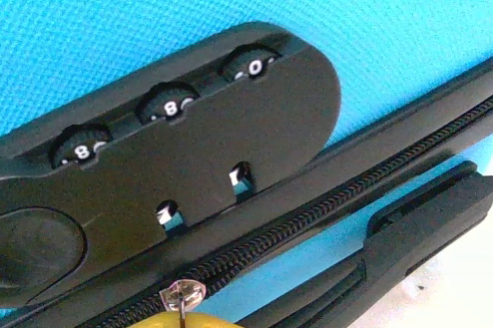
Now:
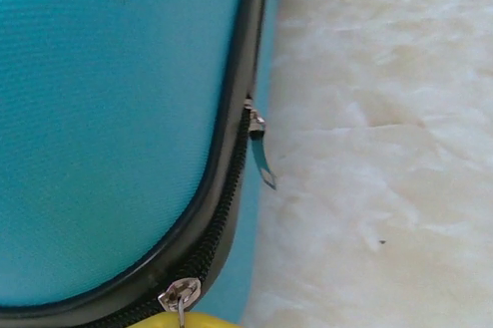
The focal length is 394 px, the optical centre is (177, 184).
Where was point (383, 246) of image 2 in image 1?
[422, 292]
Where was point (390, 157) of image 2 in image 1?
hidden
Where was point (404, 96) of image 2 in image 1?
hidden
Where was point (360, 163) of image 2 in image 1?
hidden
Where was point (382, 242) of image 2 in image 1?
[421, 288]
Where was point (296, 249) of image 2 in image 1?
hidden
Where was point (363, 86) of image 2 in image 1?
hidden
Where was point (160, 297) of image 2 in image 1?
moved
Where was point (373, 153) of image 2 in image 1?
hidden
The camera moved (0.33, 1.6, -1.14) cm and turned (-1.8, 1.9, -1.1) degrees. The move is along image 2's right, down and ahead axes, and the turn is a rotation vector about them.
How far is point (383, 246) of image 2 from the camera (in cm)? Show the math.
Match in image 1: (422, 292)
Lens distortion: small
Corrected for the turn = (422, 292) rotated by (1.8, -1.9, 1.1) degrees = (400, 281)
Shift in y = 281 - 246 = 35 px
Pixels from centre = 281 - 184 = 97 px
Depth = (focal length * move down - pixels from centre * move ahead) / shift = (394 * 1.6 - 97 * (-1.14)) / 35 = (630.4 - (-110.58)) / 35 = 740.98 / 35 = 21.2 cm
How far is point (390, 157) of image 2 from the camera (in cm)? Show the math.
Match in image 1: hidden, so can't triangulate
Estimated depth ≈ 23.6 cm
